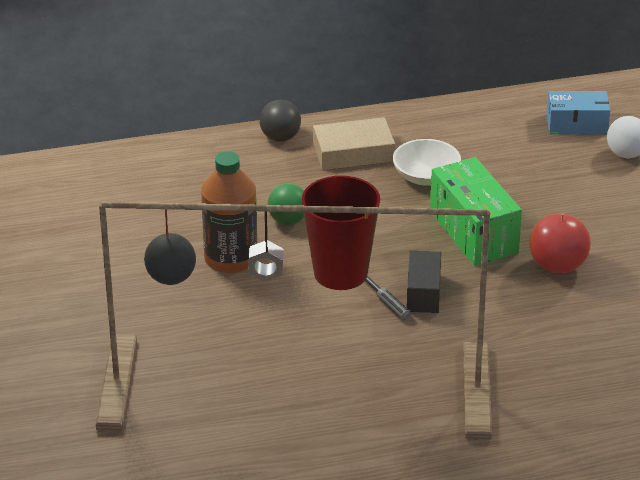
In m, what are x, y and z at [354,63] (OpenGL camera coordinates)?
(0.076, 0.391, -4.679)

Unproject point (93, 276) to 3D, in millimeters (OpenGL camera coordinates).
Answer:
(-284, -46, -2647)

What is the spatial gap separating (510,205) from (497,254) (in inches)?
2.62

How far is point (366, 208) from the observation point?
2310 mm

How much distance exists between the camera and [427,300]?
2575 millimetres

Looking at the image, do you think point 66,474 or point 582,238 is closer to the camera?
point 66,474

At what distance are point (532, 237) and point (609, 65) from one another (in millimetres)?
2110

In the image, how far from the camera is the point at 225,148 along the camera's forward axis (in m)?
2.865

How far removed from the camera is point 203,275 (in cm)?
264.8

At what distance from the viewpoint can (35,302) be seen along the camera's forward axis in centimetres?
260.7

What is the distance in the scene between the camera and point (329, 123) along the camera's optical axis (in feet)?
9.552

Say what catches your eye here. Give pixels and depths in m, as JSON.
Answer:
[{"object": "ball", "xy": [280, 120], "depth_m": 2.839}]

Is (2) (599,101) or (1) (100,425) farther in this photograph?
(2) (599,101)

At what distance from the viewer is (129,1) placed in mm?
4891

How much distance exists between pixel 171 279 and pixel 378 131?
22.91 inches

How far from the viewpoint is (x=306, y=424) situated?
2430mm

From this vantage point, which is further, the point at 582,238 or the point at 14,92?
the point at 14,92

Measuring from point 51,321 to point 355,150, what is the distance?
0.494 metres
